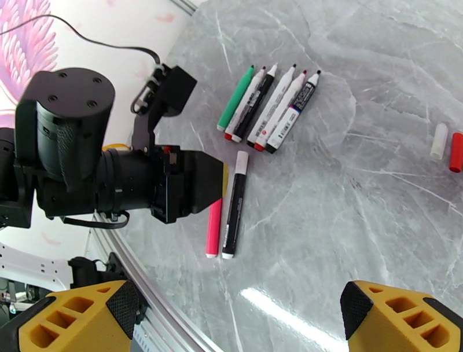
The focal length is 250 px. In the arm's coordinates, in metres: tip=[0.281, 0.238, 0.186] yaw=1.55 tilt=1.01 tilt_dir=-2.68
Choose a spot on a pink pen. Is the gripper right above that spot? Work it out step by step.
Pink pen: pixel (211, 237)
Where the gripper would land: (342, 273)
Offset right in the picture ≈ -0.170 m
Offset up in the picture ≈ 0.055 m
Picture right, in the arm's axes = (cos(yaw), sin(yaw)) = (cos(1.55), sin(1.55)) = (0.021, 1.000)
Picture up, in the arm's axes = (-sin(yaw), cos(yaw)) = (-1.000, 0.021)
Move = offset right · picture right + offset up · picture up = -0.170 · (0.021, 1.000) + 0.055 · (-1.000, 0.021) = (-0.059, -0.169) m
New position = tip + move = (0.281, 0.238) + (-0.059, -0.169) = (0.222, 0.069) m
Length of the move = √((-0.059)² + (-0.169)²) = 0.179 m
Lined up (within 0.02 m)? 0.179 ≥ 0.02, so no
